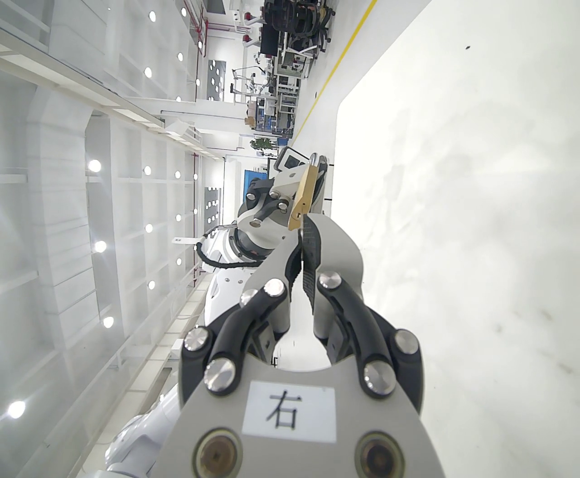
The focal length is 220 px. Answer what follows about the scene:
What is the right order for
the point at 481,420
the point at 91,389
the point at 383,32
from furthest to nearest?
1. the point at 91,389
2. the point at 383,32
3. the point at 481,420

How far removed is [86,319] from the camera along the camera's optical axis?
3988 mm

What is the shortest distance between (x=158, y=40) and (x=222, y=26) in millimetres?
2273

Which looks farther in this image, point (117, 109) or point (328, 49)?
point (117, 109)

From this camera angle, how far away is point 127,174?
4826 mm

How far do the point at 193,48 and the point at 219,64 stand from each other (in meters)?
0.929

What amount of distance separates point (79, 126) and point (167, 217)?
3.105 meters

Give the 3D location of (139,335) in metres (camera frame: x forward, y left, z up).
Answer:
(5.344, 4.258, -2.883)

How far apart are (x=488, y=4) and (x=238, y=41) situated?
8.621 meters

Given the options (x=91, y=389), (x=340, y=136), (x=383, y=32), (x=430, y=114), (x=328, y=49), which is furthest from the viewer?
(x=91, y=389)

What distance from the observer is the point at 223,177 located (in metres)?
7.185

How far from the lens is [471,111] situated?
196 millimetres

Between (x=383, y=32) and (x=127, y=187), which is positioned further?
(x=127, y=187)

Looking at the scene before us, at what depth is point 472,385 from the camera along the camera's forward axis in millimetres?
187

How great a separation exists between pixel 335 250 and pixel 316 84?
16.163 ft

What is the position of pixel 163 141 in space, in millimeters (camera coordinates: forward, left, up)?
(5897, 3875, 2449)

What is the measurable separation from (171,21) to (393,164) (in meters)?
8.225

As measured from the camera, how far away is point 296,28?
338.9 cm

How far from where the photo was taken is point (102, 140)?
4.137 meters

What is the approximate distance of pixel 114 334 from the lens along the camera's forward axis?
15.323 feet

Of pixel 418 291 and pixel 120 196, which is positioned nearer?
pixel 418 291

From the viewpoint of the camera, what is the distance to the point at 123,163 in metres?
4.706

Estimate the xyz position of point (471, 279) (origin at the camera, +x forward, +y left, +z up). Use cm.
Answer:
(19.5, -15.8, -4.8)
